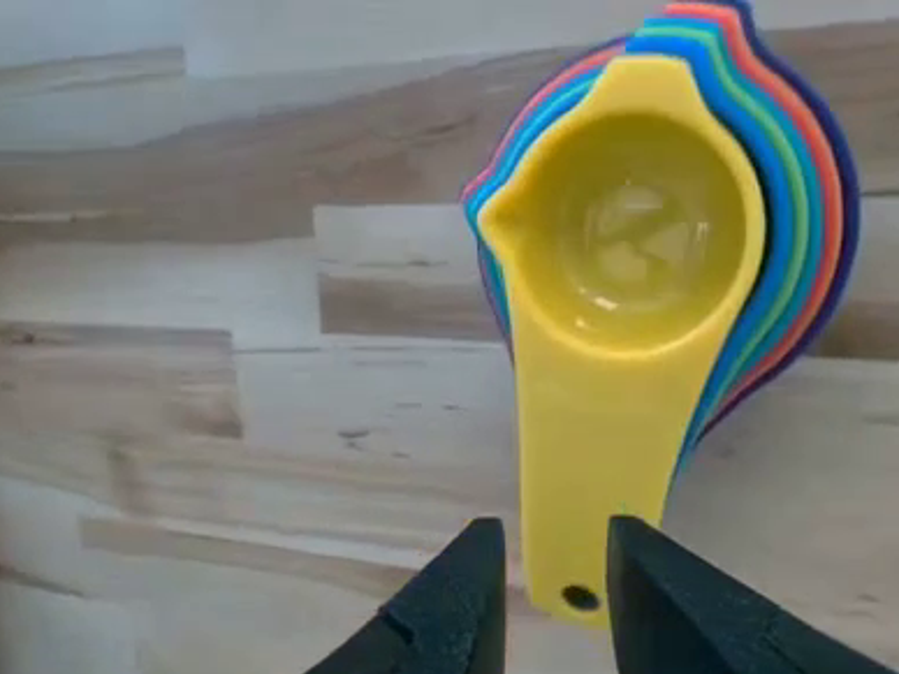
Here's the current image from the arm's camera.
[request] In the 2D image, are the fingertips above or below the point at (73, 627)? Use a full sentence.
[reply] The fingertips appear above the point at (73, 627) in the 2D image.
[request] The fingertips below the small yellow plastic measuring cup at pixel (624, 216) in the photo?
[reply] Yes.
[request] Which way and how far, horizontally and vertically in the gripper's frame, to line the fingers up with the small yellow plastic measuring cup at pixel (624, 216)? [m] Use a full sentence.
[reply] Aligning the claw with the small yellow plastic measuring cup at pixel (624, 216) in the gripper's frame takes 0.019 metres right and 0.039 metres up.
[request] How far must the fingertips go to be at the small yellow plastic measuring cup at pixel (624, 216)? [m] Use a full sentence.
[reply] From the fingertips, the distance to the small yellow plastic measuring cup comes to 0.087 metres.
